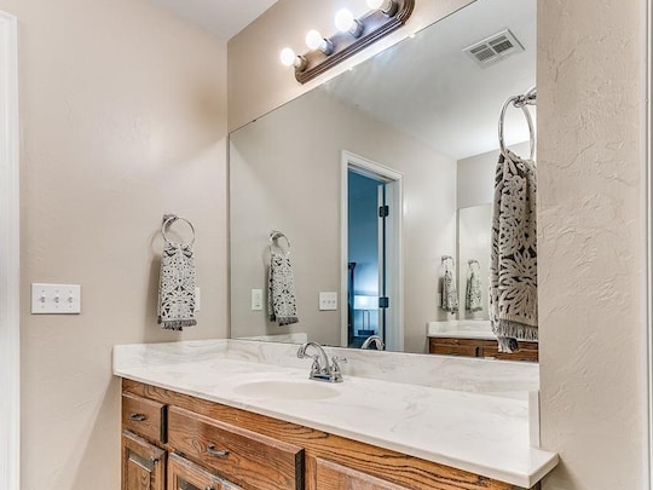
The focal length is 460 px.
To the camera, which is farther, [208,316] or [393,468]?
[208,316]

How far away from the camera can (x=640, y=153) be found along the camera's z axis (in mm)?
772

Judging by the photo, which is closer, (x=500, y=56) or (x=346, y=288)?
(x=500, y=56)

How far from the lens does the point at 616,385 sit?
31.0 inches

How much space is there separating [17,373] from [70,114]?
991 millimetres

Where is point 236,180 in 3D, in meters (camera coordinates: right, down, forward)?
(-0.46, -0.33, 2.35)

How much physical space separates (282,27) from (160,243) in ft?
3.74

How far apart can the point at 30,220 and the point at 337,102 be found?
125 centimetres

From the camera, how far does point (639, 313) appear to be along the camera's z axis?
77 cm

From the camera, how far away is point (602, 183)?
82 cm

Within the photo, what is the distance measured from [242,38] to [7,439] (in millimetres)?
1983

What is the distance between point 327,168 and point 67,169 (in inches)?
40.5

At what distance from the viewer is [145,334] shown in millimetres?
2017

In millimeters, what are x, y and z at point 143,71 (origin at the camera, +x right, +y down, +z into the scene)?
(-826, -781, 2077)

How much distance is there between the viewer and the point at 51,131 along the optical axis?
70.0 inches

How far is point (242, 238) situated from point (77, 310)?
784 millimetres

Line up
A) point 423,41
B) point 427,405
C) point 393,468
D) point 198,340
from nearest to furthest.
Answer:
point 393,468 < point 427,405 < point 423,41 < point 198,340

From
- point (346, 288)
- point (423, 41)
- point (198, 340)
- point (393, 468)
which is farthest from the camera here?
point (198, 340)

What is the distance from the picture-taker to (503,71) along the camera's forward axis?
1343 mm

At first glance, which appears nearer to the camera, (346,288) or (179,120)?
(346,288)

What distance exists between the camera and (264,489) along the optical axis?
1218 millimetres

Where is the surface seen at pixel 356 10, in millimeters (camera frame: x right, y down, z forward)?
(116, -914, 1771)

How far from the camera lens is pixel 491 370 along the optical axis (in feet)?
4.34
